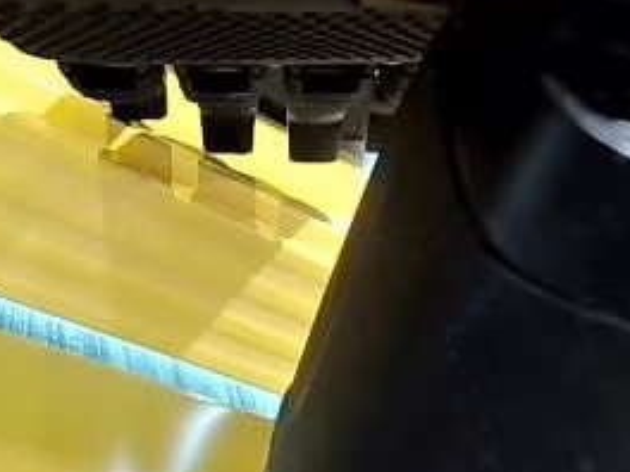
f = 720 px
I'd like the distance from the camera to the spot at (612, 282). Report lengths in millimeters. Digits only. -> 62
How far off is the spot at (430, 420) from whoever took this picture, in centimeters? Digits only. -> 7.2
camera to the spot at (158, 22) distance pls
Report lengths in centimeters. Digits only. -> 7.7
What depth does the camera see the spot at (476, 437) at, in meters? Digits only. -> 0.071
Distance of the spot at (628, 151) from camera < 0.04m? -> no
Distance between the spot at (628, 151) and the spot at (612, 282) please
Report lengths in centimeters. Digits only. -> 1.2
